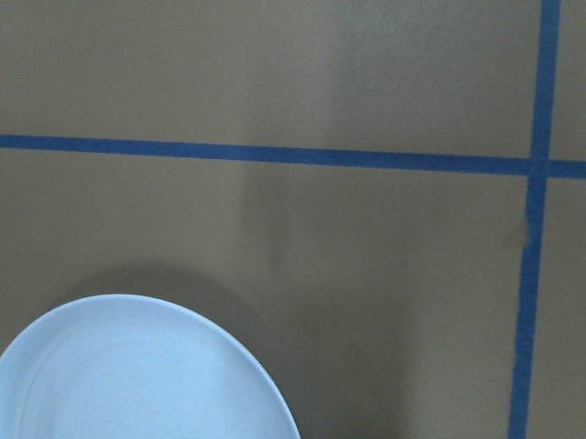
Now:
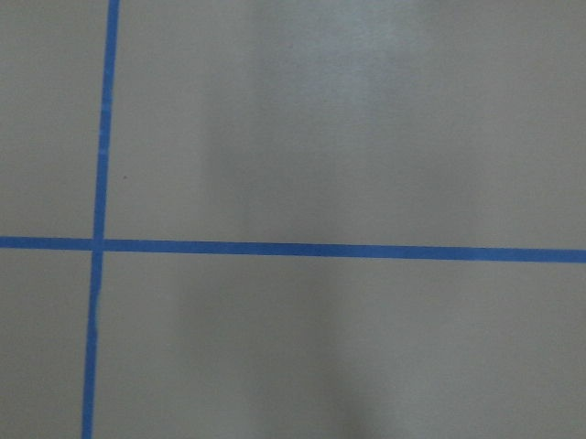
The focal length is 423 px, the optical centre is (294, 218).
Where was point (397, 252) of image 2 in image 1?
[266, 154]
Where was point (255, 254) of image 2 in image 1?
[109, 152]
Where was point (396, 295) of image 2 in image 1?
[261, 206]
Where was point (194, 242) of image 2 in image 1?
[48, 137]
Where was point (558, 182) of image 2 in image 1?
[468, 70]
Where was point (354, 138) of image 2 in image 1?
[226, 15]
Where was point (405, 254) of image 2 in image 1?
[274, 157]
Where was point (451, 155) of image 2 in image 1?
[338, 35]
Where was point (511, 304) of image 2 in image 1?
[396, 221]
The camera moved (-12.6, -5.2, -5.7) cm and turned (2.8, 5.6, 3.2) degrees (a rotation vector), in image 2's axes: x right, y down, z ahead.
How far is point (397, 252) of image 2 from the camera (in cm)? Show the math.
Match in image 1: (266, 154)
Lens distortion: small
With the camera's turn undone = (266, 154) rotated by (-2.8, -5.6, -3.2) degrees = (221, 177)
Parallax in x = 221 - 397 = -176 px
Pixels from centre = 221 - 294 = -73 px
Depth = (focal length × move right - pixels from centre × move ahead) / parallax = (423 × (-12.6) - (-73) × (-5.7)) / (-176) = (-5329.8 - 416.1) / (-176) = -5745.9 / (-176) = 32.6 cm
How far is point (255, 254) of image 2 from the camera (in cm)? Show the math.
Match in image 1: (109, 152)
Lens distortion: small
With the camera's turn undone = (109, 152) rotated by (-2.8, -5.6, -3.2) degrees = (56, 182)
Parallax in x = 56 - 255 = -199 px
Pixels from centre = 56 - 294 = -238 px
Depth = (focal length × move right - pixels from centre × move ahead) / parallax = (423 × (-12.6) - (-238) × (-5.7)) / (-199) = (-5329.8 - 1356.6) / (-199) = -6686.4 / (-199) = 33.6 cm
